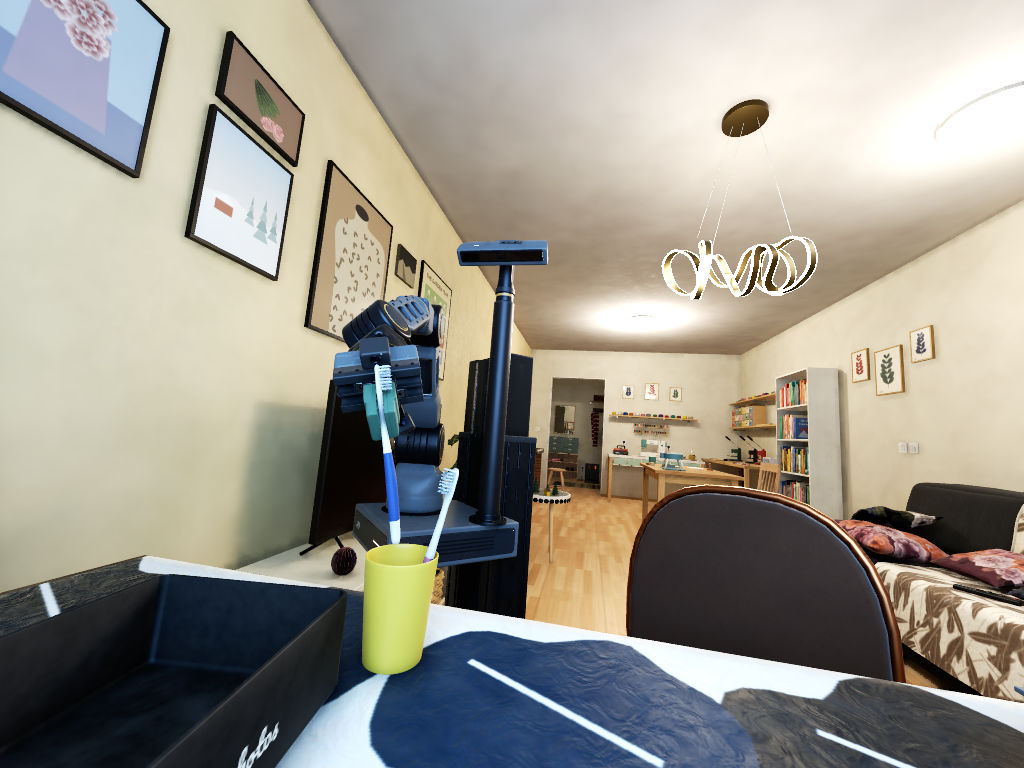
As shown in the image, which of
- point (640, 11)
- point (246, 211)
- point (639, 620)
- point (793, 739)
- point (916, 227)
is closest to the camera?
point (793, 739)

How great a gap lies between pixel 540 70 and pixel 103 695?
2.230 metres

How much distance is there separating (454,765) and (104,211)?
1.324 meters

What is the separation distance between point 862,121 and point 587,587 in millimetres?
2990

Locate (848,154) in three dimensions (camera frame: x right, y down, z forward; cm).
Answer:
(181.8, -124.0, 208.8)

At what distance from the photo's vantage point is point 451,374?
3.258m

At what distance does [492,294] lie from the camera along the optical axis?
14.581ft

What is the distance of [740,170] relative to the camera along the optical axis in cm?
226.6

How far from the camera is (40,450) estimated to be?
32.78 inches

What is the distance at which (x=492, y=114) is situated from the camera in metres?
1.993

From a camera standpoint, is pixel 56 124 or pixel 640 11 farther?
pixel 640 11

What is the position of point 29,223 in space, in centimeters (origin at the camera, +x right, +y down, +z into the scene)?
(-100.0, -33.3, 80.1)

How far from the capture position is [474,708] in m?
0.326

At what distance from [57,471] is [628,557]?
3.454 m

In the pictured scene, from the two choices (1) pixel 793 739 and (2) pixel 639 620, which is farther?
(2) pixel 639 620

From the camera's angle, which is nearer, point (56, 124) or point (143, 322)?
point (56, 124)

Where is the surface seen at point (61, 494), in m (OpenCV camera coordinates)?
(-1.013, 0.248, 0.869)

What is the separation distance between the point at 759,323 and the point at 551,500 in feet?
12.631

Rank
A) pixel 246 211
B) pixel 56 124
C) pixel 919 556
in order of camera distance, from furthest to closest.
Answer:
1. pixel 919 556
2. pixel 246 211
3. pixel 56 124

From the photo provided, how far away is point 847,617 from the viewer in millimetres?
587

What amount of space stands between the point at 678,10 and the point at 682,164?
0.886m

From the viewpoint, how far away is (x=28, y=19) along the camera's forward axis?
775mm

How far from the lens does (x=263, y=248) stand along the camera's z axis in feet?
4.414
